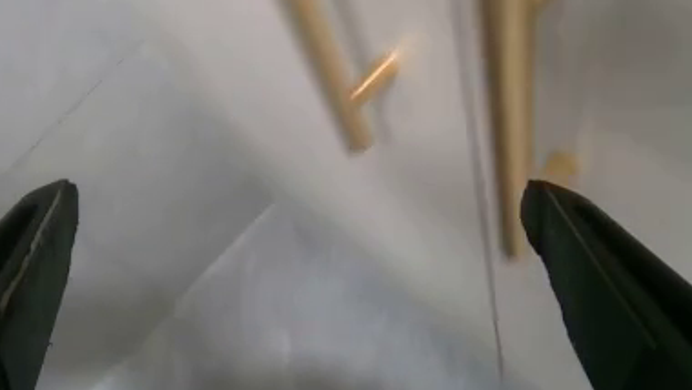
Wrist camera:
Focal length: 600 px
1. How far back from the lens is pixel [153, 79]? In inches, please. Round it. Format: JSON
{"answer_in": 26}
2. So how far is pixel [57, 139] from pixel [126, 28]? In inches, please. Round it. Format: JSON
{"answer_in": 6}
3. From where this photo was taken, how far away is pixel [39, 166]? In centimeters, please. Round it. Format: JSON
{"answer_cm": 63}
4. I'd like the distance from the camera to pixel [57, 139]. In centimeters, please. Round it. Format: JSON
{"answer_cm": 63}
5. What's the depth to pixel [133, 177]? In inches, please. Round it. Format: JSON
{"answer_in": 28}
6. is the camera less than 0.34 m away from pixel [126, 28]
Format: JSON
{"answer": false}
